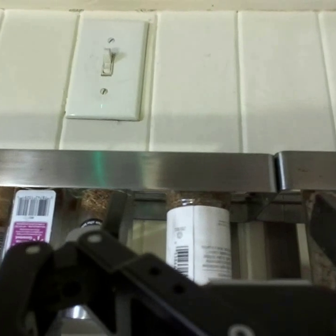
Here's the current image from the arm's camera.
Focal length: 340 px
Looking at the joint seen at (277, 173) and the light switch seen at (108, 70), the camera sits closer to the joint.
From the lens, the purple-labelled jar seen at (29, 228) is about 22.7 centimetres away.
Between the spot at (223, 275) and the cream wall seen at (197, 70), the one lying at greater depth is the cream wall seen at (197, 70).
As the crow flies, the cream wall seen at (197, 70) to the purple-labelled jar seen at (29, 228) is 21.2 centimetres.
